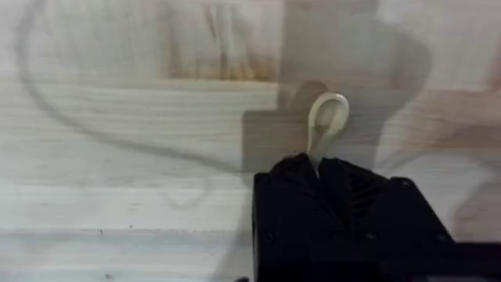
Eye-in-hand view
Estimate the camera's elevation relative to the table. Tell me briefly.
The camera is at 7.7 inches.
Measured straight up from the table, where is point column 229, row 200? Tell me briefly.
It's 0.0 inches up.
